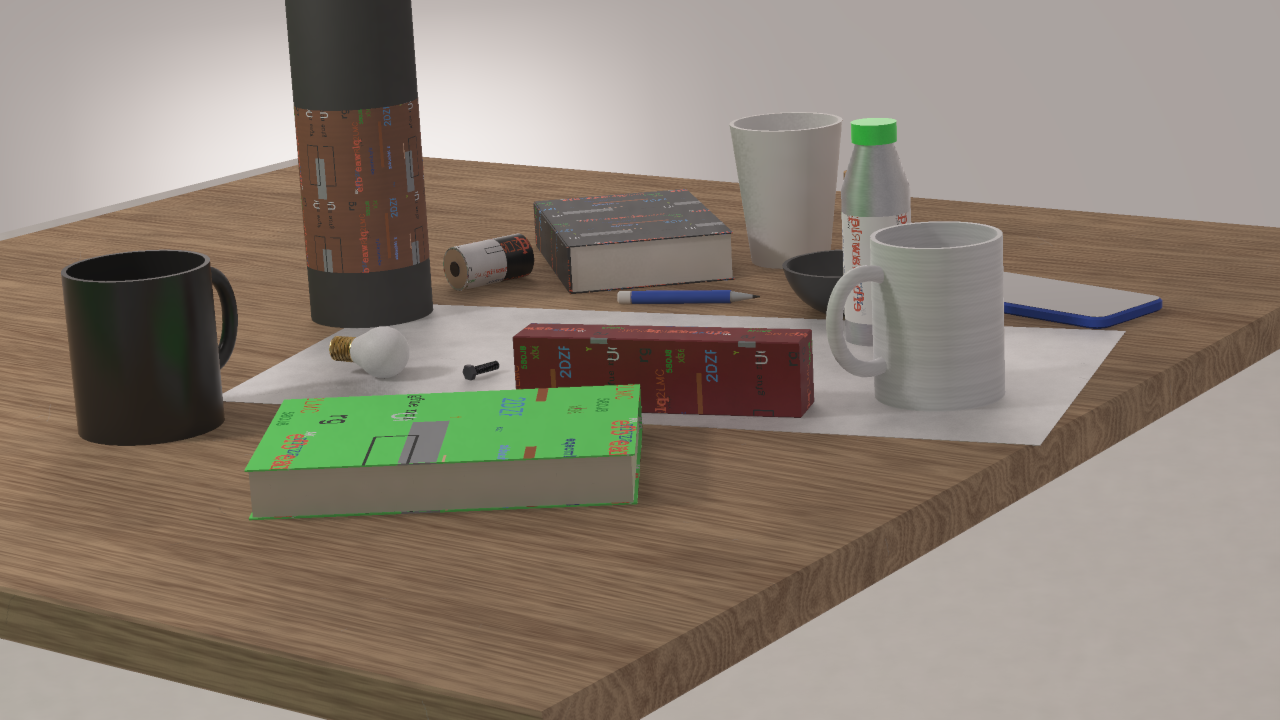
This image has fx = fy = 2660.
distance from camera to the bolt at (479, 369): 5.7 ft
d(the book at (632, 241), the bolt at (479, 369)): 0.9 ft
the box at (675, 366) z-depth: 5.3 ft
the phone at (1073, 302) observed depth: 5.9 ft
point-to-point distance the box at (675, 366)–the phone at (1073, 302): 1.1 ft
